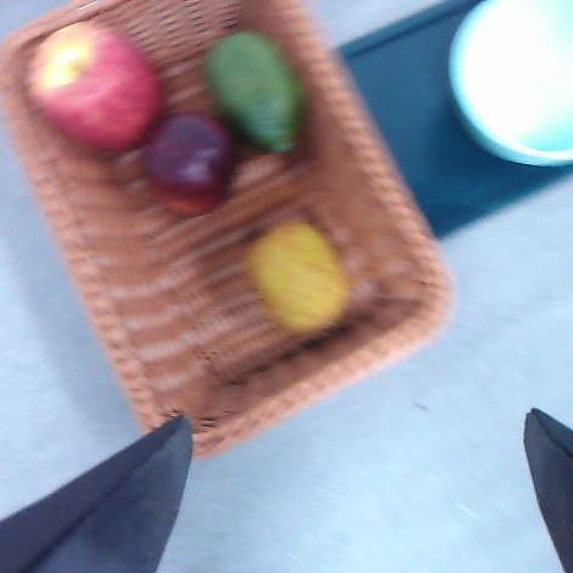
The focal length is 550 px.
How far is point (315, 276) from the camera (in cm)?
33.8
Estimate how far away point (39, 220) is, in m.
0.399
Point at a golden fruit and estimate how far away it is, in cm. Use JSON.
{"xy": [298, 277], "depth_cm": 33.5}
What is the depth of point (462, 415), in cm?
37.9
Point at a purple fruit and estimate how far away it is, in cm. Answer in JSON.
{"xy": [186, 159], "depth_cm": 33.6}
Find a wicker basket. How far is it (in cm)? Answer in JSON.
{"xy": [119, 318], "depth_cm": 32.9}
